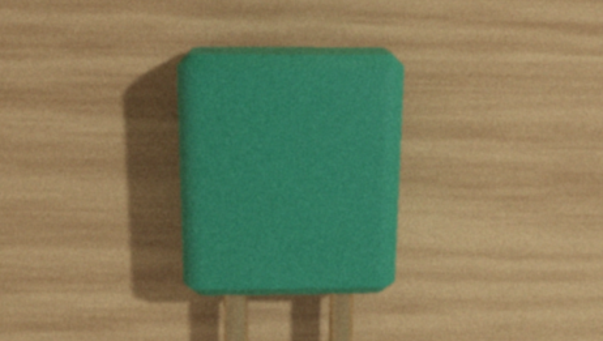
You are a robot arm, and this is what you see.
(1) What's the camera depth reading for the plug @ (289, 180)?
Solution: 0.131 meters
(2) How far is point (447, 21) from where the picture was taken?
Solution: 0.141 meters
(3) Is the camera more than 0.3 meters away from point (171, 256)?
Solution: Nope
